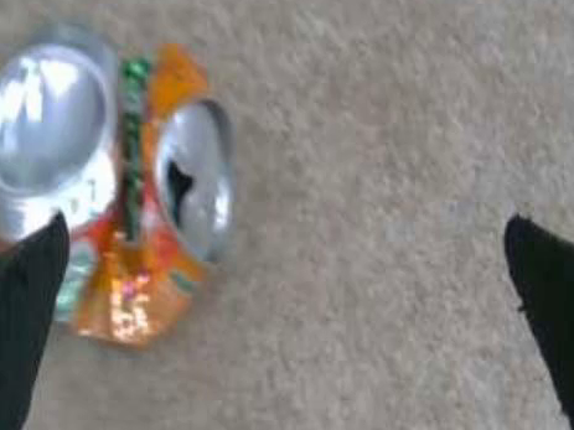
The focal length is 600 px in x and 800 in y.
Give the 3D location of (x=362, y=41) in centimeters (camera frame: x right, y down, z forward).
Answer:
(4.0, -7.2, 33.8)

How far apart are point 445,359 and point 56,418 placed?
0.189m

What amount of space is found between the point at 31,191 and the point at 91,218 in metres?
0.024

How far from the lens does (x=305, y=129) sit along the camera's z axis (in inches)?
12.15

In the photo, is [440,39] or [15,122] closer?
[15,122]

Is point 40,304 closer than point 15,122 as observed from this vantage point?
Yes

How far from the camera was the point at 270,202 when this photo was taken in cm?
29.0

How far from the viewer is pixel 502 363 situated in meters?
0.323

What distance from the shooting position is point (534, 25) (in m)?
0.400

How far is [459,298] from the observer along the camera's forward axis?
0.322 m

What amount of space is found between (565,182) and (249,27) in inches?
8.09

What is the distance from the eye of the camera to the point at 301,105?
0.312 m

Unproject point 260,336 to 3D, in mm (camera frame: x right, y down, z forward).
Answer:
(-13, 41, 271)

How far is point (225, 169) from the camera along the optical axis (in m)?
0.260

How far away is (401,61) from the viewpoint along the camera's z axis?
0.346m

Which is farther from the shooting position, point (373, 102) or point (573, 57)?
point (573, 57)

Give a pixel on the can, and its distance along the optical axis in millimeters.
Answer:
(112, 177), 228 millimeters

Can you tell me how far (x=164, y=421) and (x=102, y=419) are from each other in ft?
0.084
